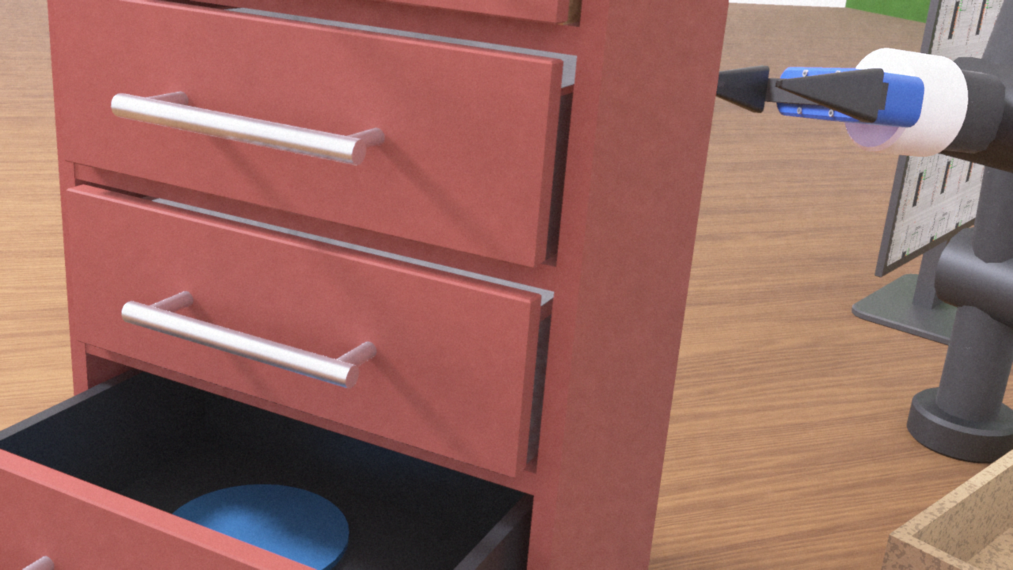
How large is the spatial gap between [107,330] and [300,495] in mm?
151

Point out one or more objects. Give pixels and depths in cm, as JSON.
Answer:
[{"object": "coaster", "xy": [275, 522], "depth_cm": 62.4}]

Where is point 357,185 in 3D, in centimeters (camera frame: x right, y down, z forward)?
(-6.8, -4.5, 49.2)

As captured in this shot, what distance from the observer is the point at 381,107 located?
475 mm

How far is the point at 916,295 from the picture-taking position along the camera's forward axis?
1390 mm

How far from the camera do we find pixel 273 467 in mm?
688

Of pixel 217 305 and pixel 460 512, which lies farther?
pixel 460 512

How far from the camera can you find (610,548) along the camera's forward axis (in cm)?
61.7

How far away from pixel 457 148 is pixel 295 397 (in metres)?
0.164

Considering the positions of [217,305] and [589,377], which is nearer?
[589,377]

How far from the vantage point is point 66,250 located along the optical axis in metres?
0.604

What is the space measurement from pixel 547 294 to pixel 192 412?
0.786 ft

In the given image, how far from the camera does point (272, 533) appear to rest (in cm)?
61.2

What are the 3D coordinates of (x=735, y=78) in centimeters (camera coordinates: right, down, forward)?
(16.4, -14.7, 77.5)

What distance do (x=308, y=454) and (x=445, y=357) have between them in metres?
0.217

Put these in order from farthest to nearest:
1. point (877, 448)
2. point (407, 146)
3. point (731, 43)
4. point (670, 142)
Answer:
point (731, 43), point (877, 448), point (670, 142), point (407, 146)

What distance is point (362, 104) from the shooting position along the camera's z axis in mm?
479

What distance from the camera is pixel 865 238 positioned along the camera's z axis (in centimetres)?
170.1
